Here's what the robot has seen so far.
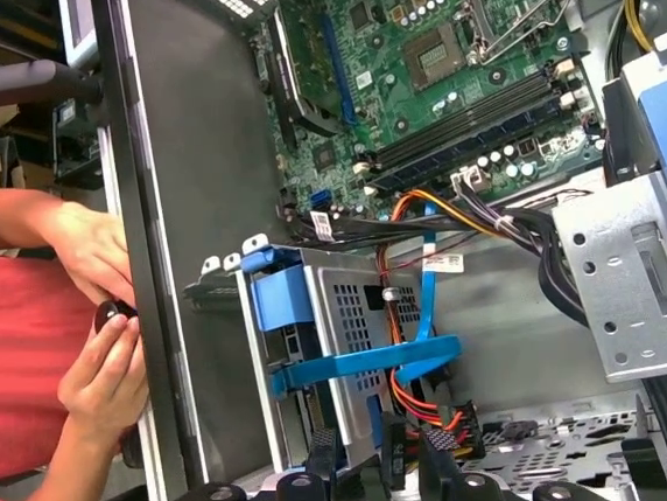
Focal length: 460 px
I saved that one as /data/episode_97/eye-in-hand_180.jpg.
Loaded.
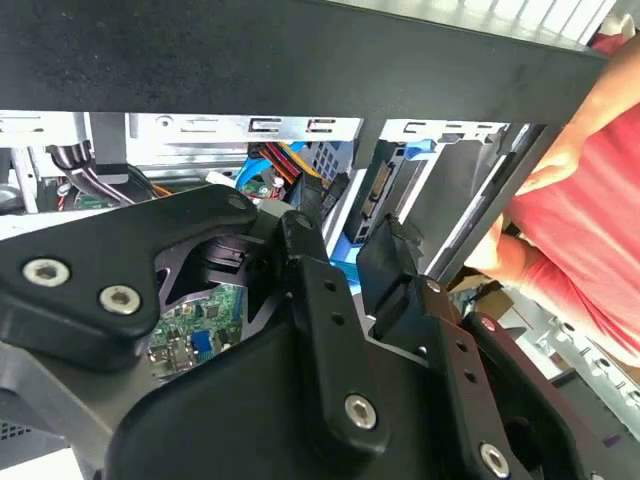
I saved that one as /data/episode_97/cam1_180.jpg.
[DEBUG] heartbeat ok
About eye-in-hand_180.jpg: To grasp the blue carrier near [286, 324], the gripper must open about 2.7 cm.
